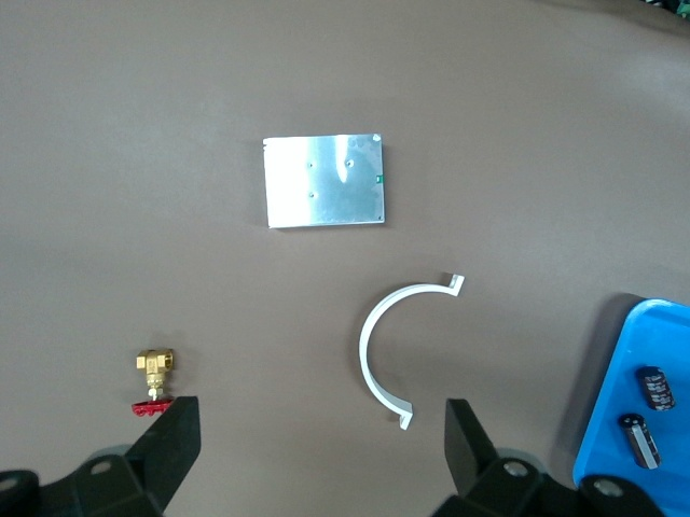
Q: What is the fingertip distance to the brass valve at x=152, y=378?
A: Around 40.1 cm
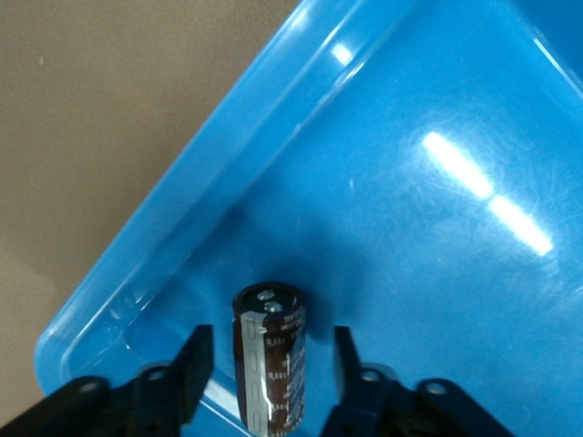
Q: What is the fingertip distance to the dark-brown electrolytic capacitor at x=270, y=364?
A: Around 3.1 cm
